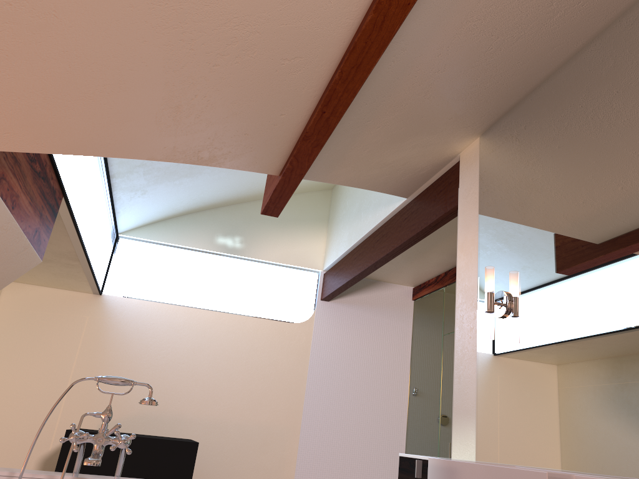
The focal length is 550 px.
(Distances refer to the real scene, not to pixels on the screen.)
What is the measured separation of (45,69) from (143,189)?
3202mm

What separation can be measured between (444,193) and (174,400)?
3095mm

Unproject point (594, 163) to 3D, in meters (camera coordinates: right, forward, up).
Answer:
(1.03, 2.08, 0.37)

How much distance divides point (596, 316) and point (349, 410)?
3.77 m

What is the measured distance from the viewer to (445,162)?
10.9 feet

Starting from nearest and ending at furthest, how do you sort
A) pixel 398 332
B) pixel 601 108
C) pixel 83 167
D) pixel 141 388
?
pixel 601 108
pixel 83 167
pixel 141 388
pixel 398 332

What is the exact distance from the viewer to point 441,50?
6.64 feet

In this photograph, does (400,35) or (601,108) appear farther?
(601,108)

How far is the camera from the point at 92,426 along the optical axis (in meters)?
4.71

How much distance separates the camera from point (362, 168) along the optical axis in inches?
119

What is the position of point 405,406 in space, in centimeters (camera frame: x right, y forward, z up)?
(87, 556, -146)

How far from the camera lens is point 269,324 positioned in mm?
5409

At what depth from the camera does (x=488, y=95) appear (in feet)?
8.36

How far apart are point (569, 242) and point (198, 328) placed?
3.80m

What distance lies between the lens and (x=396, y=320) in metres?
5.81

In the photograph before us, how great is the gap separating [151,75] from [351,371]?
4.30 m

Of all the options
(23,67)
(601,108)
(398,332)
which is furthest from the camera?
(398,332)

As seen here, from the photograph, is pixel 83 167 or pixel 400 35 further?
pixel 83 167

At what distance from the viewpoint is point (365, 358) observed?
558 centimetres

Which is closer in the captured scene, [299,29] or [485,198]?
[299,29]

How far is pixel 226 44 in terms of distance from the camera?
160cm

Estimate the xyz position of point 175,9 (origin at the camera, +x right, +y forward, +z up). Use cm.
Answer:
(-36, 139, 63)

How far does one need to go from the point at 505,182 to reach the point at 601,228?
0.74 m
